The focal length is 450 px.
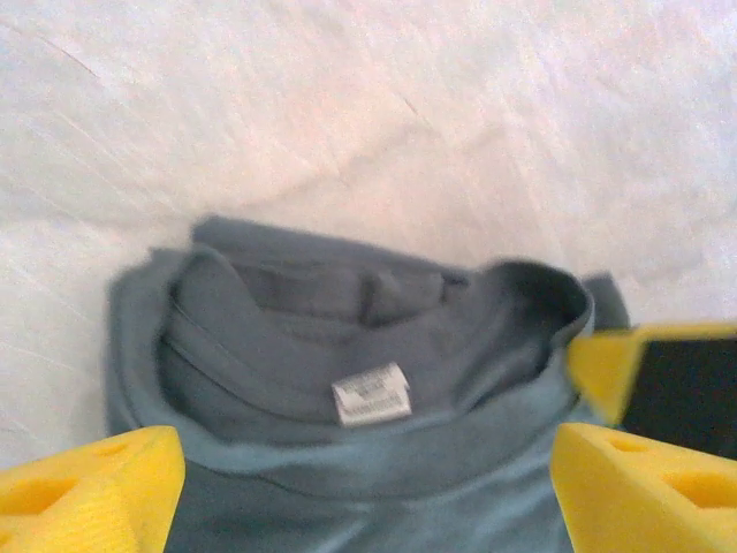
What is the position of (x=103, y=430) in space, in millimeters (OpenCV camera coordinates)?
(-101, 59, 174)

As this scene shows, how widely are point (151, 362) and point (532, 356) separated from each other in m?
0.15

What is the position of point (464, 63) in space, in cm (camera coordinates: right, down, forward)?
(6.6, -13.7, 28.7)

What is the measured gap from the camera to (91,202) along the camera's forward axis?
0.19 m

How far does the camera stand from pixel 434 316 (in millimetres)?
192

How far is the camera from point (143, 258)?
0.625 feet

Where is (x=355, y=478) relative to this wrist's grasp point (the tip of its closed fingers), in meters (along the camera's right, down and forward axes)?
(-0.003, 0.038, 0.071)

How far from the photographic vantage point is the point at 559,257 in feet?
0.97

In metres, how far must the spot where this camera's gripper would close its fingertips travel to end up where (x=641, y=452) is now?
0.05

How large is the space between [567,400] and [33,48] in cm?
26.7

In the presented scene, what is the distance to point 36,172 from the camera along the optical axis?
179 mm

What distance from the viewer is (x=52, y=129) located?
184mm

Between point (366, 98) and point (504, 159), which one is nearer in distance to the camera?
point (366, 98)

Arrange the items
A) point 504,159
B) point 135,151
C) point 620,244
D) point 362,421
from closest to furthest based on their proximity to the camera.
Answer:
point 362,421, point 135,151, point 504,159, point 620,244

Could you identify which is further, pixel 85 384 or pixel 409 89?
pixel 409 89

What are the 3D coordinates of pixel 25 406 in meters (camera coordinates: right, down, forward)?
(-0.124, 0.047, 0.166)

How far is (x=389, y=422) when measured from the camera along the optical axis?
0.547ft

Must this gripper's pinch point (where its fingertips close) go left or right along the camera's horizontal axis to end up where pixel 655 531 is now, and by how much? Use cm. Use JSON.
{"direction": "right", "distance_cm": 4.0}

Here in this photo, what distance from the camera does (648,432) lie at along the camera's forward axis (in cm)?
15.8

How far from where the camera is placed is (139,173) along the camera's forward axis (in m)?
0.20

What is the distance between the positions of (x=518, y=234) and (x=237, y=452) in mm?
210

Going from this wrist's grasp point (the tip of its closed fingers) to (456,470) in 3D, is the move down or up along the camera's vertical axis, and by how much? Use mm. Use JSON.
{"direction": "down", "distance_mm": 40}

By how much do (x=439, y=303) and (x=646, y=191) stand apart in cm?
24.9

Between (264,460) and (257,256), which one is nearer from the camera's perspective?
(264,460)

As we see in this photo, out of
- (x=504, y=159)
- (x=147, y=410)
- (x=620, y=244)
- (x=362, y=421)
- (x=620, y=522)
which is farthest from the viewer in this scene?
(x=620, y=244)

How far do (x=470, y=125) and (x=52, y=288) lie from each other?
0.24 m

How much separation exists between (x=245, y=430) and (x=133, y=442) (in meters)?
0.08
